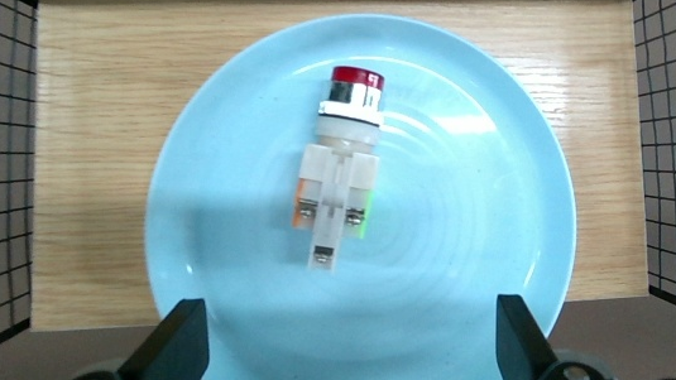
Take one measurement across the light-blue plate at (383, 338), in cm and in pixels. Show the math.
True span ≈ 18.8 cm
Opposite edges: (147, 217), (574, 217)
Apparent span = 574 - 147 = 427 px
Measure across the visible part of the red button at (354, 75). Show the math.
True span ≈ 2.2 cm
Opposite edges: (332, 71), (383, 82)
Apparent span = sqrt((383 - 332)^2 + (82 - 71)^2) = 52 px
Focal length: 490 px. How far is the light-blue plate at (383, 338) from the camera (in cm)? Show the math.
Distance = focal length * true span / apparent span = 490 * 18.8 / 427 = 21.6 cm
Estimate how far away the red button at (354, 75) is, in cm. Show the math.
Distance = focal length * true span / apparent span = 490 * 2.2 / 52 = 20.7 cm
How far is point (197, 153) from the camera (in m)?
0.215
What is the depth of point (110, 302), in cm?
21.9
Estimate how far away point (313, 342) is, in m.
0.221
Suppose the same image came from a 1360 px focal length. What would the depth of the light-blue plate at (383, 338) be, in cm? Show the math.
Distance = focal length * true span / apparent span = 1360 * 18.8 / 427 = 59.9 cm
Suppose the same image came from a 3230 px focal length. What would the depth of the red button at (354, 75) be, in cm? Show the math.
Distance = focal length * true span / apparent span = 3230 * 2.2 / 52 = 136.7 cm
